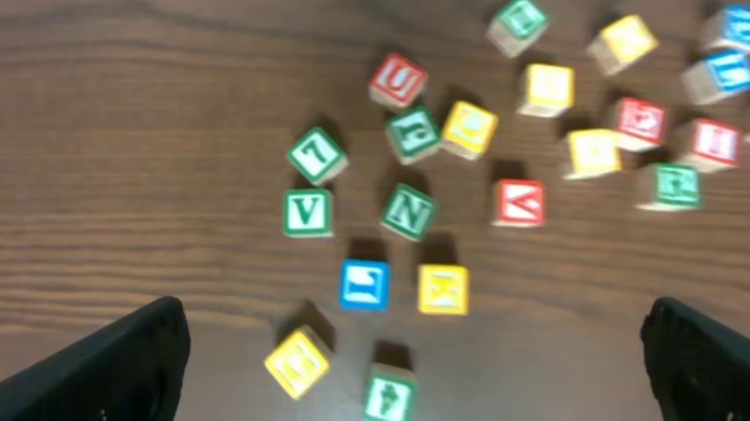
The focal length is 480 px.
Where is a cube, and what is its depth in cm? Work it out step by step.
Pixel: (625, 40)
Edges: (609, 27), (633, 62)
Apparent size = sqrt((633 - 609)**2 + (62 - 27)**2) = 42 px
True size ~ 3.2 cm
Depth = focal length * true size / apparent size = 480 * 3.2 / 42 = 36.6 cm
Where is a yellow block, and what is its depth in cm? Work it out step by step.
Pixel: (442, 283)
Edges: (443, 265), (443, 314)
Apparent size = 314 - 265 = 49 px
True size ~ 3.1 cm
Depth = focal length * true size / apparent size = 480 * 3.1 / 49 = 30.4 cm
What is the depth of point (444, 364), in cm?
33.4
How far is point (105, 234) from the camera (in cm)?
34.1
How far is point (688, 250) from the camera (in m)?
0.359
